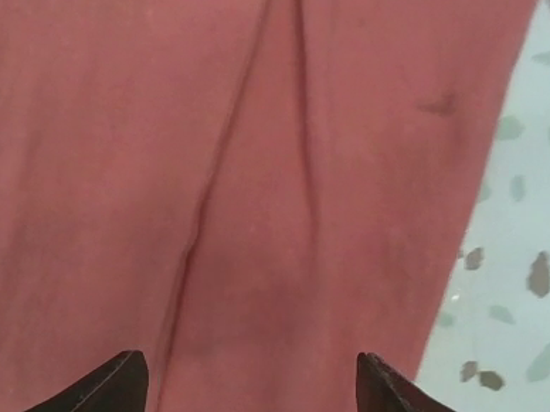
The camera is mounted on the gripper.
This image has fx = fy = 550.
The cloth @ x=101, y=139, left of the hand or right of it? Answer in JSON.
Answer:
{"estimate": "left"}
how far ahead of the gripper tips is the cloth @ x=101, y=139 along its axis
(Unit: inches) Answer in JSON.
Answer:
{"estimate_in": 3.7}
